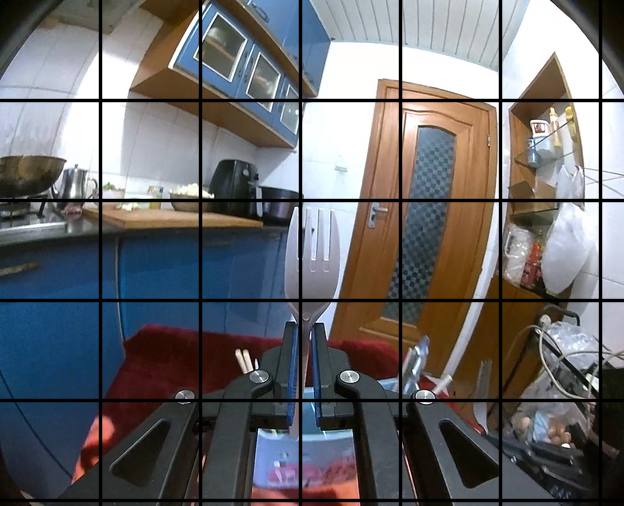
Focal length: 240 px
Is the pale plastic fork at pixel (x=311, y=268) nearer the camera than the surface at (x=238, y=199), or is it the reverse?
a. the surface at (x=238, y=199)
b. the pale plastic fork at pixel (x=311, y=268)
b.
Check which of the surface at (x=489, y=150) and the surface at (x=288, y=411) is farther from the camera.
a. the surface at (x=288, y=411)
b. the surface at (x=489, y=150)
b.
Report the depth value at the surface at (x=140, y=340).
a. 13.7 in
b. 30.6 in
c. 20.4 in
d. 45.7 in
a.
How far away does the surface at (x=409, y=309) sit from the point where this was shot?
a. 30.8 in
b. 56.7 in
b.
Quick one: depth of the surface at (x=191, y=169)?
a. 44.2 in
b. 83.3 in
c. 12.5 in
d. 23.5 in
a.
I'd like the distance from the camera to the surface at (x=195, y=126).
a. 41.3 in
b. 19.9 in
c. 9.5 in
a.
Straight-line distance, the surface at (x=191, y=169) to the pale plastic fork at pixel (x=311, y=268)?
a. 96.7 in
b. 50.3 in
b.
